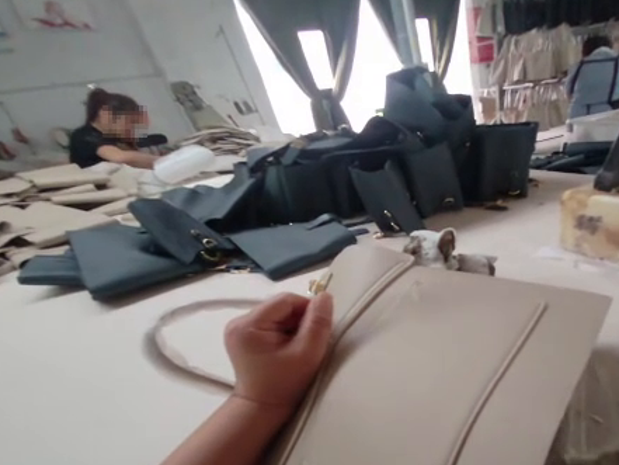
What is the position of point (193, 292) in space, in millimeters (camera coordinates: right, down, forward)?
(-190, 137, 783)

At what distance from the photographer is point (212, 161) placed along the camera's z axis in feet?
6.53

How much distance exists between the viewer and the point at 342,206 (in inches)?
42.26

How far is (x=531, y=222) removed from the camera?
0.78 metres

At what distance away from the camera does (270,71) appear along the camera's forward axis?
7192 mm

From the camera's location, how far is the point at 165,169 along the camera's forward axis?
182.2 cm

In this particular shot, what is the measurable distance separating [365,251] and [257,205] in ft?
2.26

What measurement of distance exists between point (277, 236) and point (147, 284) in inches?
9.77

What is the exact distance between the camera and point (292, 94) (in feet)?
24.14

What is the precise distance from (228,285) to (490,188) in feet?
1.93

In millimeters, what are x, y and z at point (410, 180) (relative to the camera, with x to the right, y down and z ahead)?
(198, -132, 893)

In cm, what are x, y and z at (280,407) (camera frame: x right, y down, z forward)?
(-2.0, 14.8, 27.2)

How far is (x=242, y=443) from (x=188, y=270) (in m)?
0.62

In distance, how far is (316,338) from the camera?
0.921ft

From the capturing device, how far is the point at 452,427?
18.3 cm

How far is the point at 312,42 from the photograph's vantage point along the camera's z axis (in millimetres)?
7183
